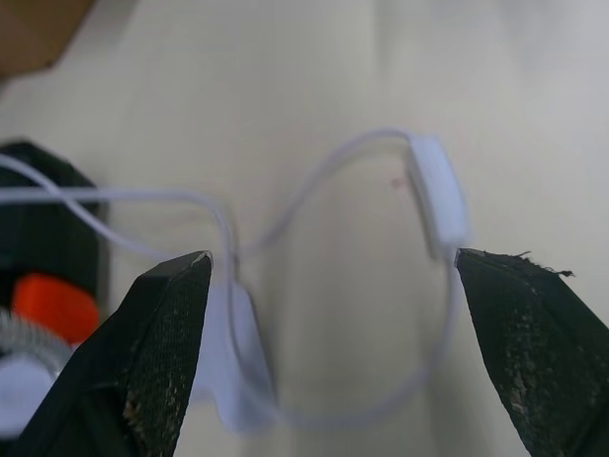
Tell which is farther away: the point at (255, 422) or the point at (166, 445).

point at (255, 422)

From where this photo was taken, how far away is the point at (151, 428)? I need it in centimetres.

6.5

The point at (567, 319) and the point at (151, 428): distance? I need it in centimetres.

7.2

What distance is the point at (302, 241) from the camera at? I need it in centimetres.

21.3

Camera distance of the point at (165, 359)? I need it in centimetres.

7.0

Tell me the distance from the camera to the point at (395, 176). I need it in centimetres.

21.2

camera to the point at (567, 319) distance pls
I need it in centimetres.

6.5

